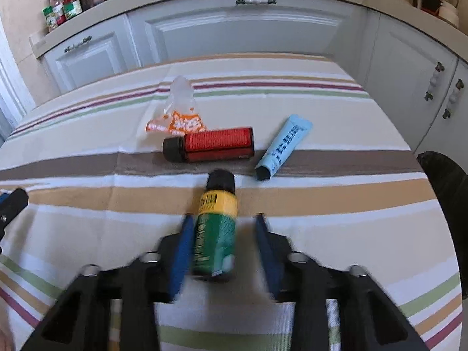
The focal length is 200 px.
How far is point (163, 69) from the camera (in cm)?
30.9
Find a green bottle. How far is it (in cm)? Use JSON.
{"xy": [216, 233], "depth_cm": 10.4}
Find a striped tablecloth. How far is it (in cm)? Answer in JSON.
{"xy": [69, 167], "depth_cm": 17.9}
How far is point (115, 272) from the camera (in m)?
0.069
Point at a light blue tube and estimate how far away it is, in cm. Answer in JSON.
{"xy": [282, 147], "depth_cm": 14.8}
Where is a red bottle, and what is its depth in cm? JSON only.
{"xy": [214, 147], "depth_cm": 15.0}
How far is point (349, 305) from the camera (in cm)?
5.2
